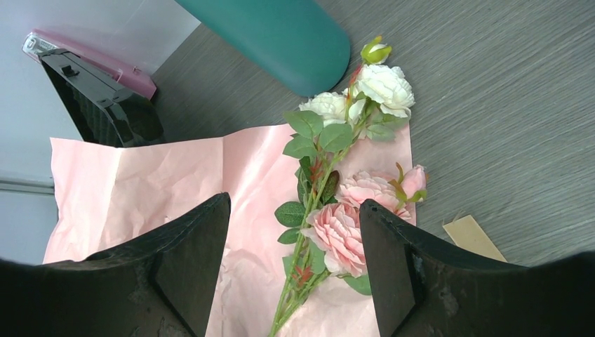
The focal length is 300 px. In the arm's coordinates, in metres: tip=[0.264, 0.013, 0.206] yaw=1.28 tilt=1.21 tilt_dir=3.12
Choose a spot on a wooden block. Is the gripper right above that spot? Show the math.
Wooden block: pixel (469, 238)
Going straight down, the gripper lands at: (407, 224)
Gap right in the image ≈ 0.055 m
Gap up in the image ≈ -0.014 m
Image right, in the arm's axes = (cos(yaw), sin(yaw)) = (cos(1.28), sin(1.28)) = (0.287, 0.958)
Image up, in the arm's axes = (-sin(yaw), cos(yaw)) = (-0.958, 0.287)
Move = gap right * image right + gap up * image up = 0.055 * (0.287, 0.958) + (-0.014) * (-0.958, 0.287) = (0.029, 0.049) m
New position = tip + move = (0.264, 0.013) + (0.029, 0.049) = (0.293, 0.062) m
Distance to move = sqrt(0.029^2 + 0.049^2) = 0.057 m
Lined up (within 0.02 m)? 0.057 >= 0.02, so no
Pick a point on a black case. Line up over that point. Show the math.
Black case: pixel (112, 112)
Going straight down, the gripper lands at: (407, 224)
Gap right in the image ≈ -0.233 m
Gap up in the image ≈ 0.110 m
Image right, in the arm's axes = (cos(yaw), sin(yaw)) = (cos(1.28), sin(1.28)) = (0.287, 0.958)
Image up, in the arm's axes = (-sin(yaw), cos(yaw)) = (-0.958, 0.287)
Move = gap right * image right + gap up * image up = -0.233 * (0.287, 0.958) + 0.110 * (-0.958, 0.287) = (-0.172, -0.192) m
New position = tip + move = (0.264, 0.013) + (-0.172, -0.192) = (0.092, -0.179) m
Distance to move = sqrt((-0.172)^2 + (-0.192)^2) = 0.258 m
Lined up to begin with (within 0.02 m)? 0.258 >= 0.02, so no
